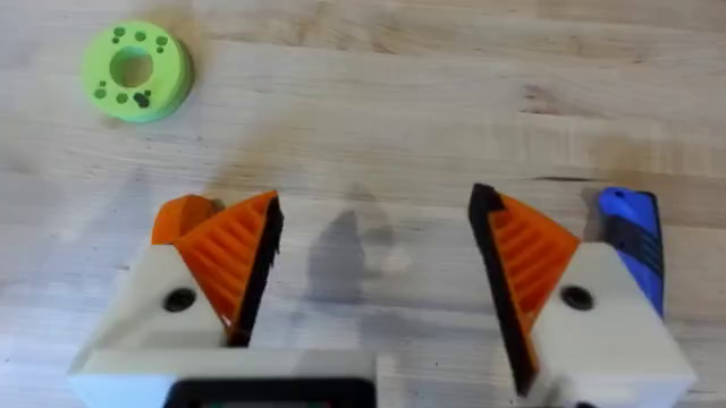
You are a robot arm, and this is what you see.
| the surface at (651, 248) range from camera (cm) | 32 |
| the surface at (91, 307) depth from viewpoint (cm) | 35 |
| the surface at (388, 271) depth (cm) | 36 |
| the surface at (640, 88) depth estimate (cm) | 38 |
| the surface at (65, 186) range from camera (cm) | 36 |
